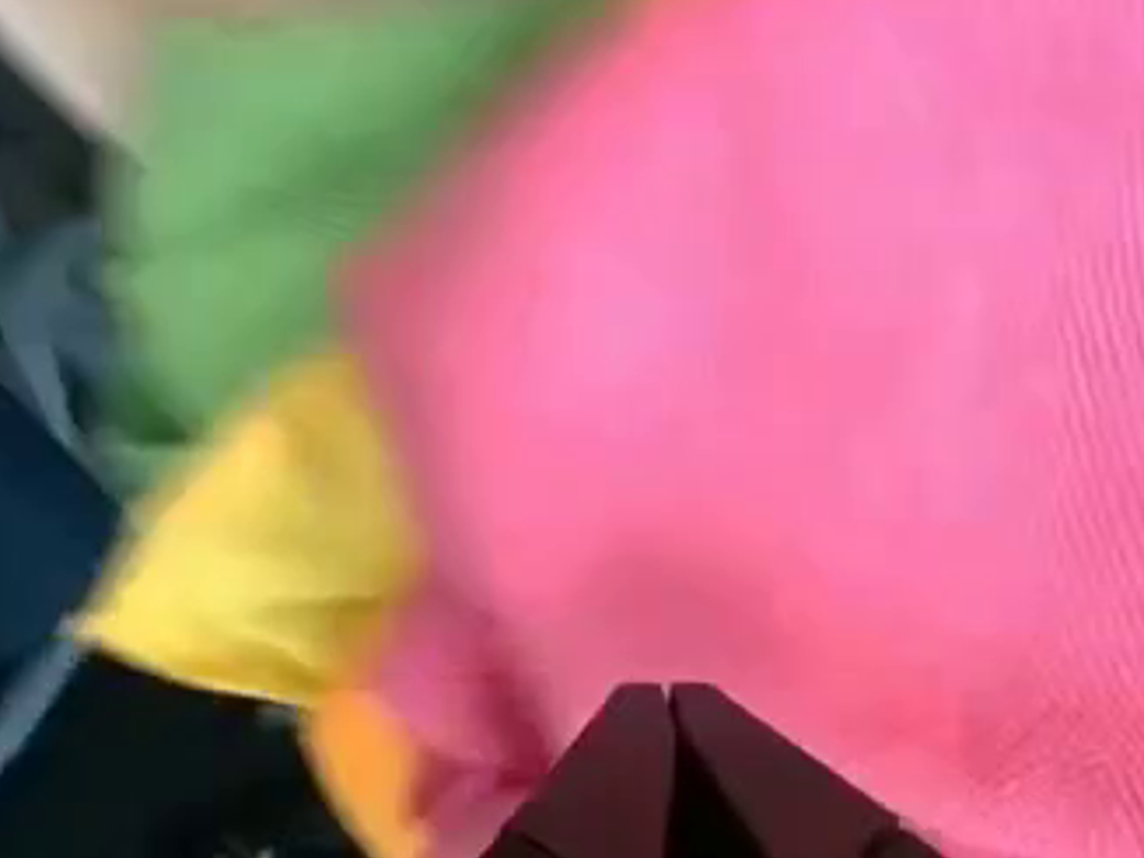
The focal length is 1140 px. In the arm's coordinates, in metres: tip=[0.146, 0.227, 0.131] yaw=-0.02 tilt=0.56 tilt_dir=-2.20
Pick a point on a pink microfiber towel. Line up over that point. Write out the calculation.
Pink microfiber towel: pixel (865, 341)
Spot straight below the gripper: (818, 347)
Gap right in the picture ≈ 0.006 m
Gap up in the picture ≈ 0.001 m
Picture right, in the arm's axes = (cos(yaw), sin(yaw)) = (cos(-0.02), sin(-0.02)) = (1.000, -0.020)
Picture up, in the arm's axes = (-sin(yaw), cos(yaw)) = (0.020, 1.000)
Move = gap right · picture right + gap up · picture up = 0.006 · (1.000, -0.020) + 0.001 · (0.020, 1.000) = (0.006, 0.001) m
Goal = tip + move = (0.146, 0.227) + (0.006, 0.001) = (0.152, 0.228) m
Length of the move = √(0.006² + 0.001²) = 0.006 m
Already lined up (within 0.02 m)? 0.006 < 0.02, so yes
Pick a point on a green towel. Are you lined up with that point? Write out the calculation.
Green towel: pixel (313, 110)
Spot straight below the gripper: (818, 347)
Gap right in the picture ≈ -0.106 m
Gap up in the picture ≈ -0.007 m (measured in the arm's xy plane; from this camera angle, the point appears above the landing spot)
Picture right, in the arm's axes = (cos(yaw), sin(yaw)) = (cos(-0.02), sin(-0.02)) = (1.000, -0.020)
Picture up, in the arm's axes = (-sin(yaw), cos(yaw)) = (0.020, 1.000)
Move = gap right · picture right + gap up · picture up = -0.106 · (1.000, -0.020) + (-0.007) · (0.020, 1.000) = (-0.106, -0.005) m
Goal = tip + move = (0.146, 0.227) + (-0.106, -0.005) = (0.040, 0.222) m
Length of the move = √((-0.106)² + (-0.005)²) = 0.106 m
Lined up (within 0.02 m)? 0.106 ≥ 0.02, so no
